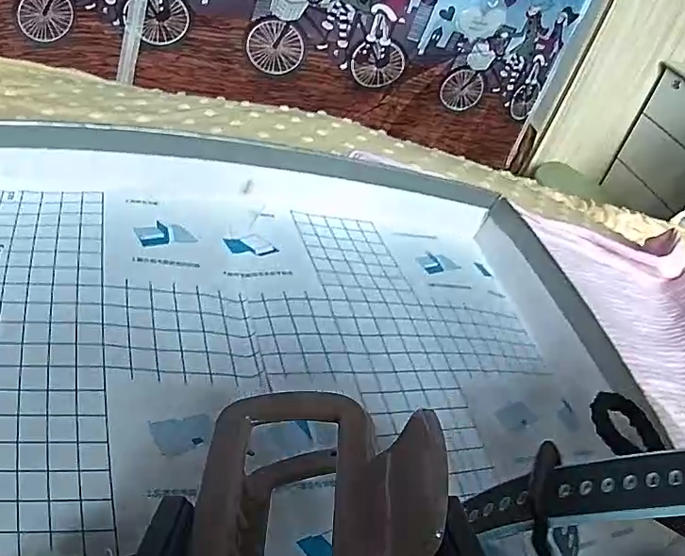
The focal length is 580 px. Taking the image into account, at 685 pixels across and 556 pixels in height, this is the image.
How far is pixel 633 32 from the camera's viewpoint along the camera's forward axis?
103.4 centimetres

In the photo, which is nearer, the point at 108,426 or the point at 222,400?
the point at 108,426

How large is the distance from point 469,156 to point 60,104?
0.926 m

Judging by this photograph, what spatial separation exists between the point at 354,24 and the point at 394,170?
65.2 centimetres

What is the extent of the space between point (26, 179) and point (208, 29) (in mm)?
681

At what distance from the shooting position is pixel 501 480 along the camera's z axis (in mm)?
215

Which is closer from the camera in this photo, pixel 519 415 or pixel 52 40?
pixel 519 415

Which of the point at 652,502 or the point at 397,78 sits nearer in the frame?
the point at 652,502

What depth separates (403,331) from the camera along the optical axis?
25.7 centimetres

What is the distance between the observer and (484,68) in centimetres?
98.8

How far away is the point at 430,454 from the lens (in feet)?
0.336

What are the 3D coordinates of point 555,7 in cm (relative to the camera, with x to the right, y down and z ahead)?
(39.3, -51.1, 94.0)

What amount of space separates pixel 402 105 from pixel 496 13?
0.786ft

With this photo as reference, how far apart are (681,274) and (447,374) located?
0.920ft

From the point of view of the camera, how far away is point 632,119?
1170 millimetres

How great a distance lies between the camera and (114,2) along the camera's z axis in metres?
0.757

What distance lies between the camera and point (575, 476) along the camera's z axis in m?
0.128

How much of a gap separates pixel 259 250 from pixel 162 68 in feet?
2.343

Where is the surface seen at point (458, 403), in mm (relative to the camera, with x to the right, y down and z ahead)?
(49, 52, 236)

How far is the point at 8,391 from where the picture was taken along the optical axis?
162 millimetres

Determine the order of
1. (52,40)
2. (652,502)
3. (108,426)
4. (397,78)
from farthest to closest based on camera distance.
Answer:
(397,78) → (52,40) → (108,426) → (652,502)

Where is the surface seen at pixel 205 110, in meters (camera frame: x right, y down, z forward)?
(-0.091, -0.116, 0.377)

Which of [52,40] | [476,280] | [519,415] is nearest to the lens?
[519,415]
